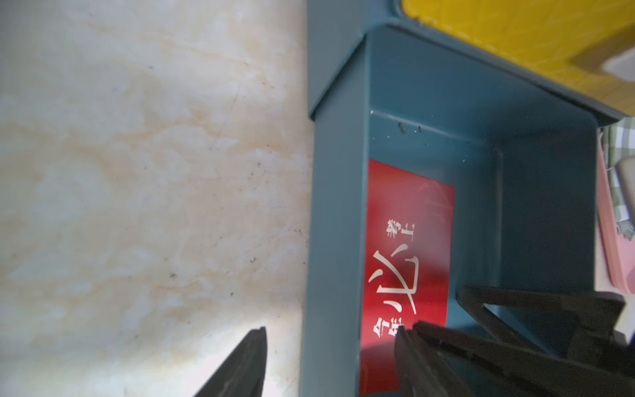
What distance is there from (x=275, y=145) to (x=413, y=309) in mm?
125

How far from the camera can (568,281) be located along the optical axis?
135 mm

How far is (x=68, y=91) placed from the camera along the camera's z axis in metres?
0.091

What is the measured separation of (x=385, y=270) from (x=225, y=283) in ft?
0.289

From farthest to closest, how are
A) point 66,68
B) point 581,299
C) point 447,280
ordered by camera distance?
point 447,280
point 581,299
point 66,68

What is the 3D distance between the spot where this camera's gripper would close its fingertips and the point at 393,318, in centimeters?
5.7

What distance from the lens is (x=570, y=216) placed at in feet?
0.448

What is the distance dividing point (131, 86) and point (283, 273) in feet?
0.358

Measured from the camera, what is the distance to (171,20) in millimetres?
106

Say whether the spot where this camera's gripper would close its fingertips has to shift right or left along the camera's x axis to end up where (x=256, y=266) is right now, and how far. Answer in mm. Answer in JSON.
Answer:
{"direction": "left", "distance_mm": 36}

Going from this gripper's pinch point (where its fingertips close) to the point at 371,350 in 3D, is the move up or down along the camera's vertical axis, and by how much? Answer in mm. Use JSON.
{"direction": "down", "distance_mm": 26}

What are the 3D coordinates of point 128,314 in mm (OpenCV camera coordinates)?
(-85, 43, 97)

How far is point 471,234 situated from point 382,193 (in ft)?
0.261

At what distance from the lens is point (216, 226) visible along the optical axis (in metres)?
0.112

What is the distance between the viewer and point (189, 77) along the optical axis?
0.356ft

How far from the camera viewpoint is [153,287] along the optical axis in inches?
3.95

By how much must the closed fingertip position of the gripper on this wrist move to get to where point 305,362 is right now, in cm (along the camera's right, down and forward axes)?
(-1.0, 2.7, 2.5)

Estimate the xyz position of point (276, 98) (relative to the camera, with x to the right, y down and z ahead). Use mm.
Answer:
(-26, -58, 125)

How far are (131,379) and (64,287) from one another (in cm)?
4.5

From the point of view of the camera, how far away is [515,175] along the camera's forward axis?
6.40 inches

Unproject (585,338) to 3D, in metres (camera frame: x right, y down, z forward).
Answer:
(0.132, 0.061, 0.111)

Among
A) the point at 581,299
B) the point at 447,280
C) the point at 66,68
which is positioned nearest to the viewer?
the point at 66,68

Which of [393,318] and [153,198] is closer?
[153,198]

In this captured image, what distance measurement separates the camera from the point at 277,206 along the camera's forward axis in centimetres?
12.3

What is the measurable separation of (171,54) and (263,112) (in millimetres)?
47

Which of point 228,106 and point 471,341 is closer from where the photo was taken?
point 471,341

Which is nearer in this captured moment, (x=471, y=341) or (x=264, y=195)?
(x=471, y=341)
